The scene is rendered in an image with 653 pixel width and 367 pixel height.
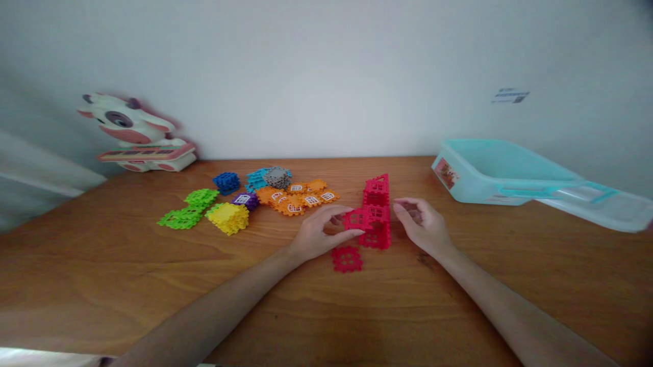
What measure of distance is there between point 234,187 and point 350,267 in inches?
16.40

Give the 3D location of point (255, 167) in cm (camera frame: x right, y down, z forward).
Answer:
(-24.5, -5.4, 58.6)

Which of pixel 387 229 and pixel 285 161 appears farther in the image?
pixel 285 161

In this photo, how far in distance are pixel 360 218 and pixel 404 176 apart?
0.306 m

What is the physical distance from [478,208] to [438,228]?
216 millimetres

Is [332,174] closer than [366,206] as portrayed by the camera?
No

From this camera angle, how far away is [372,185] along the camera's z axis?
399mm

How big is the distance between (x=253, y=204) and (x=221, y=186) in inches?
5.93

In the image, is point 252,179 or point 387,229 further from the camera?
point 252,179

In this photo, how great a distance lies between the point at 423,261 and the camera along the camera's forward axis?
28.7cm

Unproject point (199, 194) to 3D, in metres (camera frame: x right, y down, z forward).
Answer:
(-0.333, 0.058, 0.429)

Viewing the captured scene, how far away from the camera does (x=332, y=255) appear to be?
30.2cm

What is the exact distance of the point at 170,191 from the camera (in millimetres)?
521

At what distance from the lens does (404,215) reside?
28.4 centimetres

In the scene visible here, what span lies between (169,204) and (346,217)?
1.729 feet

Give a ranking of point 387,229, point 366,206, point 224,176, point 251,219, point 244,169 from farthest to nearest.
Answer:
1. point 244,169
2. point 224,176
3. point 251,219
4. point 366,206
5. point 387,229

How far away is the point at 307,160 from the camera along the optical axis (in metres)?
0.614

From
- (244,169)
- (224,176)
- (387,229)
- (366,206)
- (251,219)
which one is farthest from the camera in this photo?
(244,169)

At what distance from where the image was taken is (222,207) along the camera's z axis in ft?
1.154

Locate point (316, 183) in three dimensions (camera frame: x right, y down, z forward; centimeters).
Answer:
(-1.6, 1.9, 48.3)

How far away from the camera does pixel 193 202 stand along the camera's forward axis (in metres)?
0.412

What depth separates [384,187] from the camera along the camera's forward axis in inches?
15.28

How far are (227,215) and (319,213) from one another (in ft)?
0.666
